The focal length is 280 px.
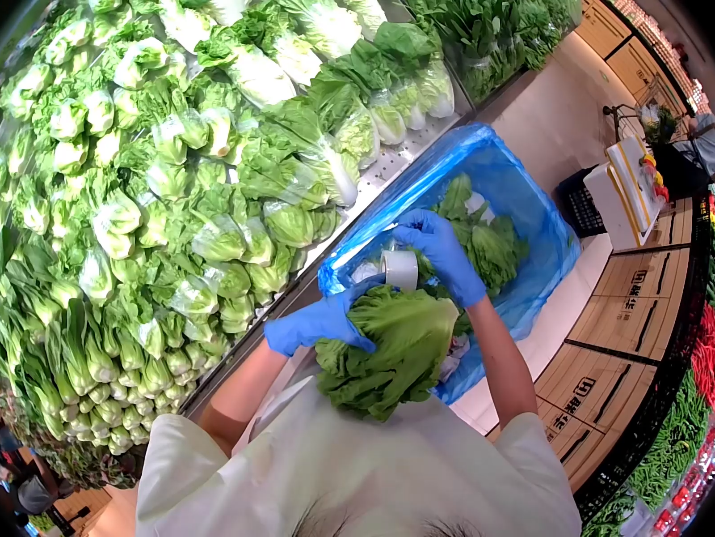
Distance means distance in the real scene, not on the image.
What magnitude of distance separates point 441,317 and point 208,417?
33.1cm

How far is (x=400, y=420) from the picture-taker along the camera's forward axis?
319 millimetres

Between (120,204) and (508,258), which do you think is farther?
(508,258)

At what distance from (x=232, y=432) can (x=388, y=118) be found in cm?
68.3

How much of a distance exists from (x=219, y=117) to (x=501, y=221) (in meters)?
0.806

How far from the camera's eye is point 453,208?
778 millimetres

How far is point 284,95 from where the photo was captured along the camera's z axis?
1.533 ft

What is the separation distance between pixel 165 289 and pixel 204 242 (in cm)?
13.3

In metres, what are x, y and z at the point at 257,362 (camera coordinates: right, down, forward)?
(-0.131, 0.122, 0.328)

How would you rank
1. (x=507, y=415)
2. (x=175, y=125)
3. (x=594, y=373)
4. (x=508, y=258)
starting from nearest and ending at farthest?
(x=507, y=415) → (x=175, y=125) → (x=508, y=258) → (x=594, y=373)

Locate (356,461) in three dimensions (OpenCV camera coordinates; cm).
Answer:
(0.0, 18.5, 21.7)

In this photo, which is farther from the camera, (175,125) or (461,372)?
(461,372)

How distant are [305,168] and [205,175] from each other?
20.1cm

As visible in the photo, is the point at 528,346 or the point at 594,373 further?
the point at 528,346

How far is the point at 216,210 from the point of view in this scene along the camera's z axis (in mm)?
431

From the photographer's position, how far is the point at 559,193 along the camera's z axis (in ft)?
4.461

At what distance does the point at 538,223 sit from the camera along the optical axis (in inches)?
26.33

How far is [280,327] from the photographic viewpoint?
341 mm

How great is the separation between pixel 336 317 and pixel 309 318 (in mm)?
36

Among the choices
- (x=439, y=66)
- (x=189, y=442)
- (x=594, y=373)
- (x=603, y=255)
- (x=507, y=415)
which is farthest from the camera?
(x=603, y=255)

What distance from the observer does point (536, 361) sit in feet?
4.592

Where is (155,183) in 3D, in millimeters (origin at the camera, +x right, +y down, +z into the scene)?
(-371, -160, 387)

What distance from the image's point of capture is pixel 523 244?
772mm
